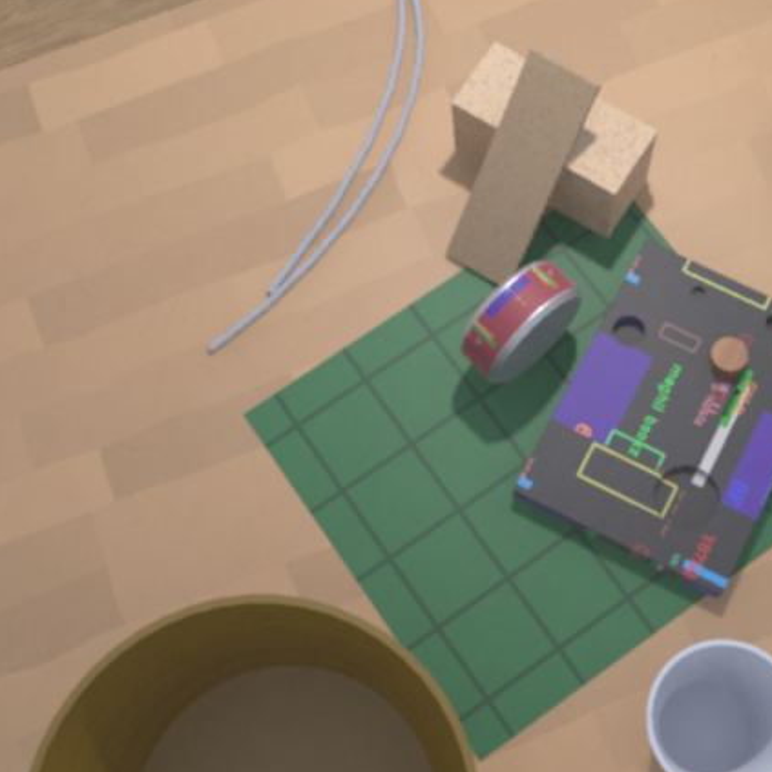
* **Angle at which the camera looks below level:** 71 deg
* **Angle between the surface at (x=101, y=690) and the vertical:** 9 deg
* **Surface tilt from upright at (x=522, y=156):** 44 deg
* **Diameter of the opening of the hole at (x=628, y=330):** 0.9 in
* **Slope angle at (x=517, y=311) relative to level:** 10 deg
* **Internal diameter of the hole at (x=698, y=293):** 0.4 in
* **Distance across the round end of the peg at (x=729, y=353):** 0.9 in
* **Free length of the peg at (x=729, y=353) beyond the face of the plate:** 0.5 in
